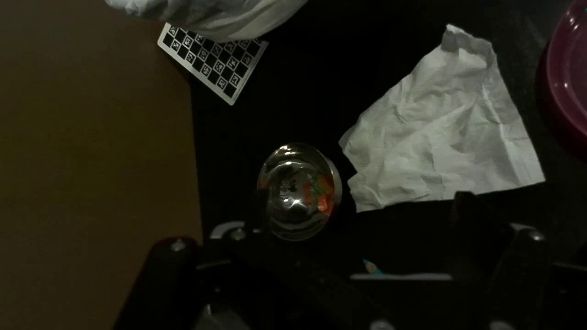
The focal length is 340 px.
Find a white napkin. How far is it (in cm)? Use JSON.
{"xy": [437, 142], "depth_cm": 36.4}
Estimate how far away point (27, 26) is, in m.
0.438
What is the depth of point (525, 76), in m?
0.332
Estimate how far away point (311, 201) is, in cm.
45.0
